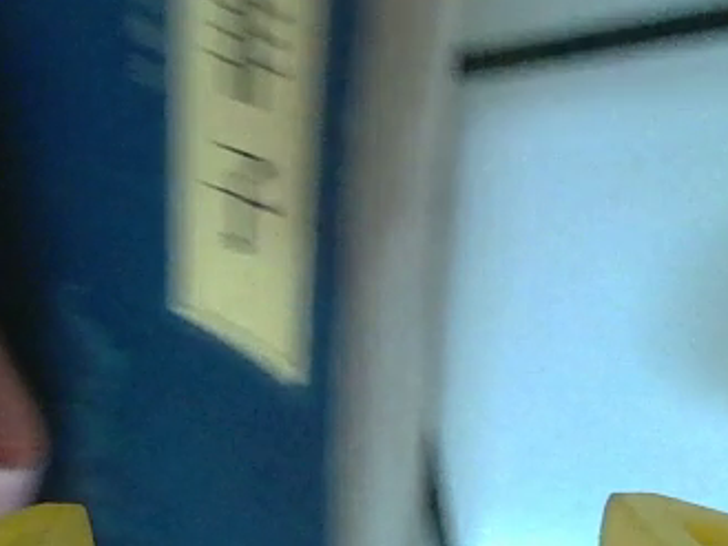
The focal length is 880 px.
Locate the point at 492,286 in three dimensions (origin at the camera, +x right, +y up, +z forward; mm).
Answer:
(17, -2, 119)

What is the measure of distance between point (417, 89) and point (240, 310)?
43 millimetres

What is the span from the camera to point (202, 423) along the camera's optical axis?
143mm

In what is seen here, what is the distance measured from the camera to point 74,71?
14.1cm

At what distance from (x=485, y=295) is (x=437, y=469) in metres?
0.030

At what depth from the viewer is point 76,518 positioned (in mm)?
89

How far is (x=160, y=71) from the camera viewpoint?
129 mm

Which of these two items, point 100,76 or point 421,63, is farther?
point 100,76

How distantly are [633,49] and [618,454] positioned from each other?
2.02 inches

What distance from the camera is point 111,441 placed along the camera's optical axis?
16.1cm

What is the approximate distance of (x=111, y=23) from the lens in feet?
0.434

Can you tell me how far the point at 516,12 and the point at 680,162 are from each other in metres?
0.027

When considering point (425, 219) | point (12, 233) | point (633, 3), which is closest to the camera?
point (633, 3)

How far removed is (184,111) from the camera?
12.8cm

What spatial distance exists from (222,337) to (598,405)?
5.6 centimetres

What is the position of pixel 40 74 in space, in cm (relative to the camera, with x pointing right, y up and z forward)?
(-5.6, 3.4, 14.6)

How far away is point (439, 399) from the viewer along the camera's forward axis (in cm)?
13.0

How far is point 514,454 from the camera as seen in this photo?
12.5 cm

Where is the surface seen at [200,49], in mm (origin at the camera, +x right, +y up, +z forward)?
(-23, 32, 123)

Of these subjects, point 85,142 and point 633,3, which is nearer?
point 633,3

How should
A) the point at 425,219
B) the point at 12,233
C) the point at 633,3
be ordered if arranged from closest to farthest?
the point at 633,3, the point at 425,219, the point at 12,233
